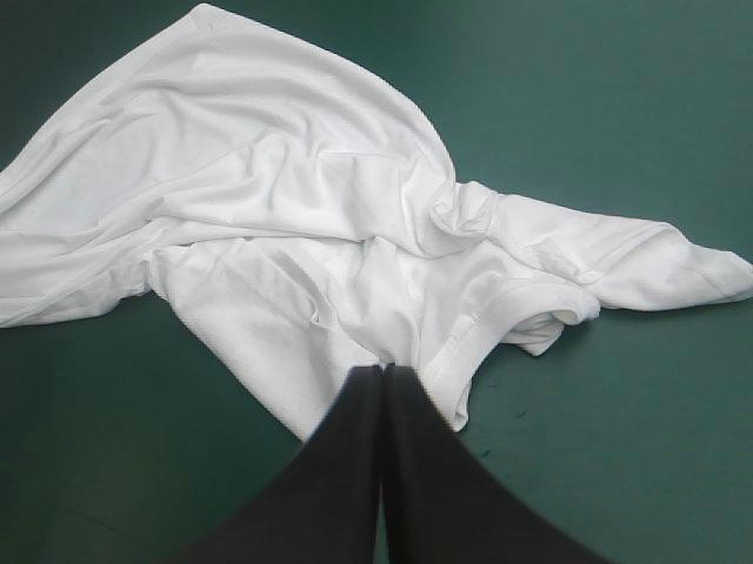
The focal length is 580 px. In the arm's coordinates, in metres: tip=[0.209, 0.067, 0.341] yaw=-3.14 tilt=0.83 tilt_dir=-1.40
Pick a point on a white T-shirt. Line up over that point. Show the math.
White T-shirt: at (237, 173)
Spot straight below the gripper: (451, 496)
Gap right in the picture ~ -0.161 m
Gap up in the picture ~ 0.237 m
Picture right, in the arm's axes = (cos(yaw), sin(yaw)) = (cos(-3.14), sin(-3.14)) = (-1.000, -0.002)
Picture up, in the arm's axes = (-sin(yaw), cos(yaw)) = (0.002, -1.000)
Move = gap right * picture right + gap up * picture up = -0.161 * (-1.000, -0.002) + 0.237 * (0.002, -1.000) = (0.161, -0.237) m
Goal = tip + move = (0.209, 0.067) + (0.161, -0.237) = (0.370, -0.170) m
Distance to move = sqrt(0.161**2 + (-0.237)**2) = 0.287 m
Lined up before moving (within 0.02 m)? 0.287 >= 0.02, so no
